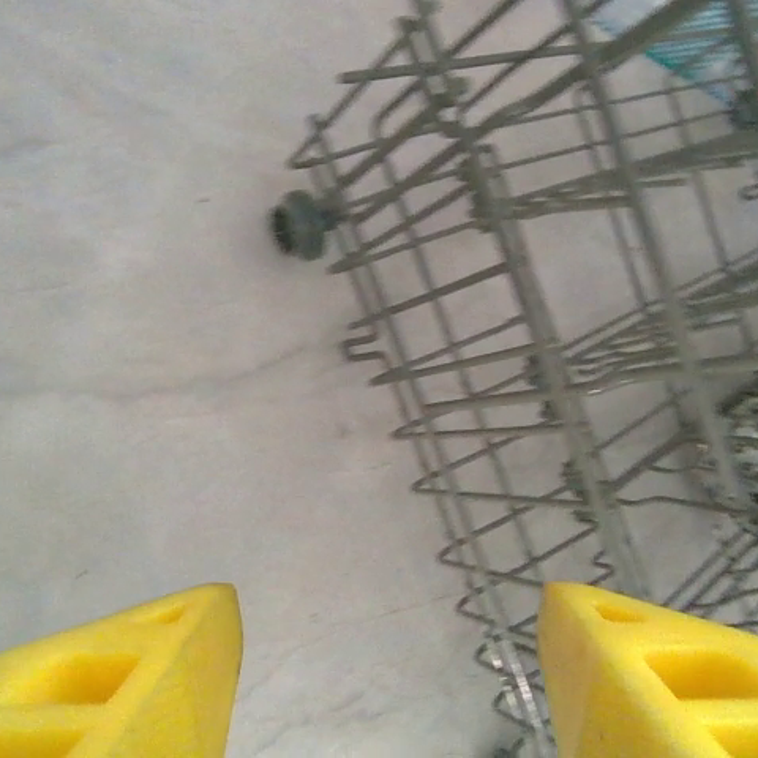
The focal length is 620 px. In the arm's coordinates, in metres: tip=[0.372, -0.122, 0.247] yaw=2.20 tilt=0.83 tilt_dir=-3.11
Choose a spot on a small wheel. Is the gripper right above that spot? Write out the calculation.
Small wheel: at (300, 221)
Going straight down, the gripper lands at: (130, 543)
Error right in the picture: about 0.060 m
Error up in the picture: about 0.153 m
Picture right, in the arm's axes = (cos(yaw), sin(yaw)) = (cos(2.20), sin(2.20)) = (-0.589, 0.808)
Picture up, in the arm's axes = (-sin(yaw), cos(yaw)) = (-0.808, -0.589)
Move = error right * picture right + error up * picture up = 0.060 * (-0.589, 0.808) + 0.153 * (-0.808, -0.589) = (-0.159, -0.042) m
Goal = tip + move = (0.372, -0.122) + (-0.159, -0.042) = (0.213, -0.164) m
Length of the move = sqrt((-0.159)^2 + (-0.042)^2) = 0.164 m
Lined up (within 0.02 m)? 0.164 >= 0.02, so no
